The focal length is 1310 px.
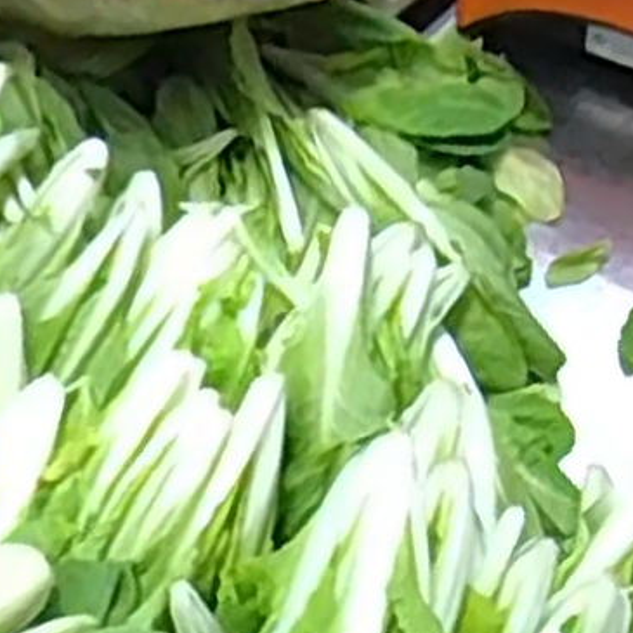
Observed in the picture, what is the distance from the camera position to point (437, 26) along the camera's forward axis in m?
0.844

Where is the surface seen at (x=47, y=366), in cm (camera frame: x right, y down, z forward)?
(-11.7, 2.1, 59.1)

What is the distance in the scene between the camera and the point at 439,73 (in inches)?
30.50

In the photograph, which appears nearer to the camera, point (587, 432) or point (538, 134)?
point (587, 432)

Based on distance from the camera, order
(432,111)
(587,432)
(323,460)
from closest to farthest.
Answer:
(323,460) → (587,432) → (432,111)

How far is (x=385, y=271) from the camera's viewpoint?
0.607 m

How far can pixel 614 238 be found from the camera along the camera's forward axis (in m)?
0.722

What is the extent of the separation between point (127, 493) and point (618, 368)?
0.263 metres

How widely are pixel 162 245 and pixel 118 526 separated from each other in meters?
0.148

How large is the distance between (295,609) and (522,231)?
0.306 metres

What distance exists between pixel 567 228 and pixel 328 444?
244 millimetres

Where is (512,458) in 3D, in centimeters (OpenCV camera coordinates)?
(9.1, 6.6, 61.1)

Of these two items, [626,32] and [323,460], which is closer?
[323,460]

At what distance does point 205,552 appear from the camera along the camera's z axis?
0.515 m

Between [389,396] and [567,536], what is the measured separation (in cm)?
10.5

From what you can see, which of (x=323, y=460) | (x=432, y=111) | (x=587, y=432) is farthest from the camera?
(x=432, y=111)

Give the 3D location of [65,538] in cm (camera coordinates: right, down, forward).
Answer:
(-9.8, 8.6, 53.5)

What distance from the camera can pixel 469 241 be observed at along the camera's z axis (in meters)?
0.659

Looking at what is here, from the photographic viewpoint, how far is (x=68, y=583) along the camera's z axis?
52.5 cm

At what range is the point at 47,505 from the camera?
547 mm

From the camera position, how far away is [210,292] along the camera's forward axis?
605 millimetres

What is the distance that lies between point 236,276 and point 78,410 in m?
0.093

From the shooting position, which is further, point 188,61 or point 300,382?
point 188,61
